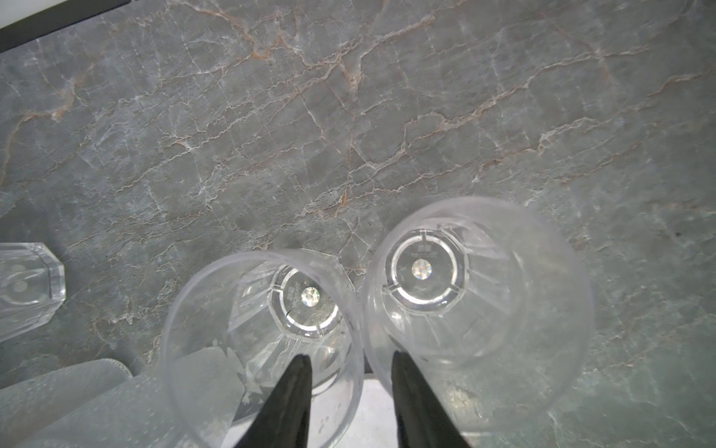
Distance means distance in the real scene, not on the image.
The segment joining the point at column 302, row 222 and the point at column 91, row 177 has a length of 17.8 cm.
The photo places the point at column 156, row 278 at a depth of 19.9 cm.
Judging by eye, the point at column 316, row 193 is 18.8 cm from the camera.
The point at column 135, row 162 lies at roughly 19.9 cm from the camera.
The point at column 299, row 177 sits 18.8 cm from the camera.
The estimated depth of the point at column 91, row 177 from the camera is 20.3 cm.
